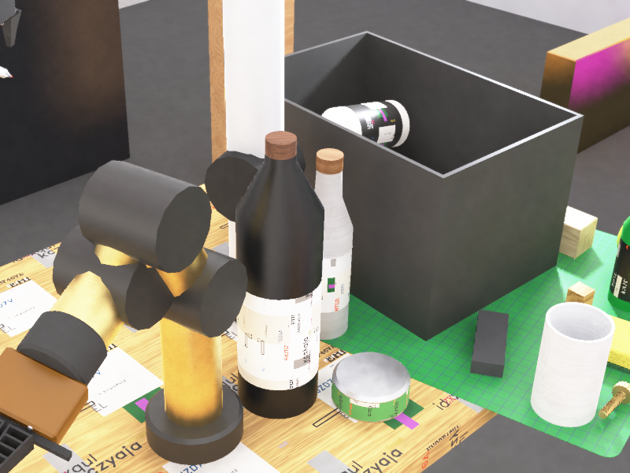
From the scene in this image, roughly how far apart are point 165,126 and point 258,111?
9.356 feet

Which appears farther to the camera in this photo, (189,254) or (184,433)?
(184,433)

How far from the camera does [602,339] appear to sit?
1.013m

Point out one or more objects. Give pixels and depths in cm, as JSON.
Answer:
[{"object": "mug", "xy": [572, 363], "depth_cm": 102.4}, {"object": "block", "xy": [577, 232], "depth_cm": 133.5}]

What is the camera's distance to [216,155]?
10.866 feet

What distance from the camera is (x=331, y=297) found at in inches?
45.45

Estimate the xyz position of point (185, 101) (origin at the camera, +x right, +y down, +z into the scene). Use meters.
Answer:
(-0.531, -0.554, 4.083)

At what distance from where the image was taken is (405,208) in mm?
1137

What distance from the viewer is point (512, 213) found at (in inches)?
47.41

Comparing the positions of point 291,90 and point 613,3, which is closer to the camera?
point 291,90

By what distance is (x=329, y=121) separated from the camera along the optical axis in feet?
3.900

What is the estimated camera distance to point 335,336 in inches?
46.72

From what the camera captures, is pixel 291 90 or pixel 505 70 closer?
pixel 291 90

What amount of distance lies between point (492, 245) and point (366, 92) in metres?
0.397

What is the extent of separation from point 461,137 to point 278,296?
0.508m

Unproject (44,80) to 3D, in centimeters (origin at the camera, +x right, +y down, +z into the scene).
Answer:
(-88.1, -50.7, 324.5)

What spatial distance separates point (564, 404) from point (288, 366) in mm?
295

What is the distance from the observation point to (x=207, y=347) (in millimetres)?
955
